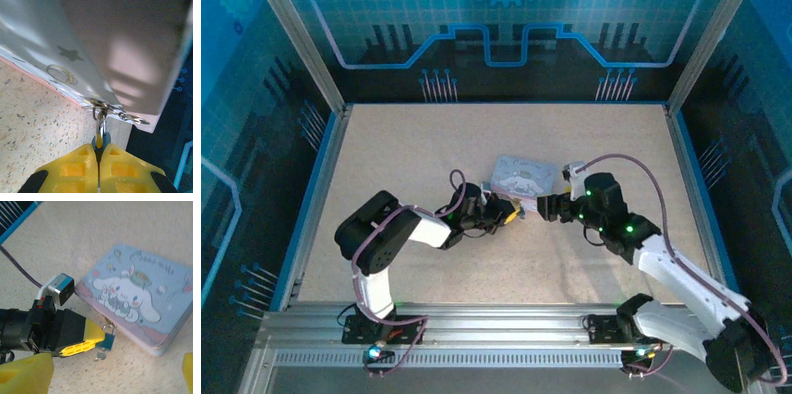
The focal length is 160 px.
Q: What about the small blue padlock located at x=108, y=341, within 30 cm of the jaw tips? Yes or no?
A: yes
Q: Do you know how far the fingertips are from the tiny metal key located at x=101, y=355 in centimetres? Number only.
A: 19.0
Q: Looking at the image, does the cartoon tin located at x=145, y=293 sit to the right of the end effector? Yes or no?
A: yes
